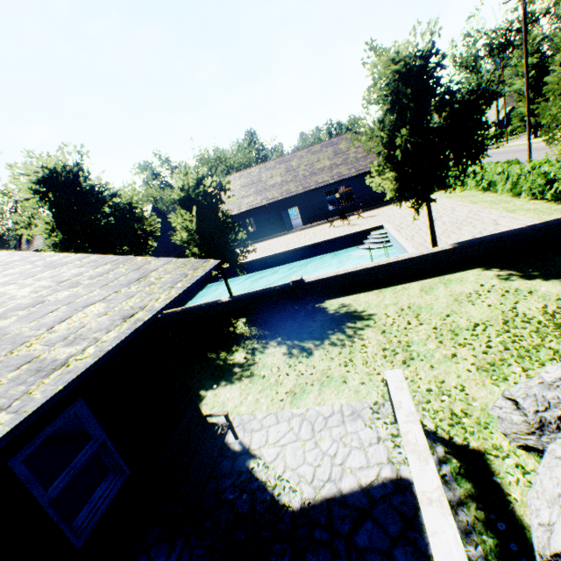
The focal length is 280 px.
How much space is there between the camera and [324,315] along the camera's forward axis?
387 inches

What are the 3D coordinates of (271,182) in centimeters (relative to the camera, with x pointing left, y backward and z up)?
(103, -3152, 1098)

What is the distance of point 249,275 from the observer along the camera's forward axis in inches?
899

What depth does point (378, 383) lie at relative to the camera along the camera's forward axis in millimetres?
6102

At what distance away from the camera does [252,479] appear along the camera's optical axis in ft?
15.9

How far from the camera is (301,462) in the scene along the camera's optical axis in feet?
16.2

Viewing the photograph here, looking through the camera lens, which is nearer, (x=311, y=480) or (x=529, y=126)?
(x=311, y=480)

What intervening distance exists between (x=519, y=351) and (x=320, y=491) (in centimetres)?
476

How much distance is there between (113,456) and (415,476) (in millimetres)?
4427

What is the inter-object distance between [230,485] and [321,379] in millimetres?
2876

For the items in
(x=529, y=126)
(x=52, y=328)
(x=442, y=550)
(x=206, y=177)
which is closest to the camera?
(x=442, y=550)

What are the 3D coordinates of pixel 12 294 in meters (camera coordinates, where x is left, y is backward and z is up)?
(4.13, -4.33, -0.22)

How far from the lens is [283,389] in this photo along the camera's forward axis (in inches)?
271

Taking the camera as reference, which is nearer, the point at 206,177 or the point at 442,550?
the point at 442,550

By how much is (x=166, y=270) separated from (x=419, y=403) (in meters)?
5.42

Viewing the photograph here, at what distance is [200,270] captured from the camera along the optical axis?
5344 mm

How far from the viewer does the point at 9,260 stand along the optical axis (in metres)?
6.04

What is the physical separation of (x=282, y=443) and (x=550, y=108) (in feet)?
42.1

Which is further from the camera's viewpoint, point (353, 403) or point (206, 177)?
point (206, 177)

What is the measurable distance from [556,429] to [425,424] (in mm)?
1673

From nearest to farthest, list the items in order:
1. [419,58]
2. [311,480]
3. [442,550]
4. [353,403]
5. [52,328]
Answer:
[442,550]
[52,328]
[311,480]
[353,403]
[419,58]

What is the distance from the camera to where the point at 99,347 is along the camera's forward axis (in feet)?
9.86

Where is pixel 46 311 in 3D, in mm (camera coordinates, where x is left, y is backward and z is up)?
(3174, -3797, -421)
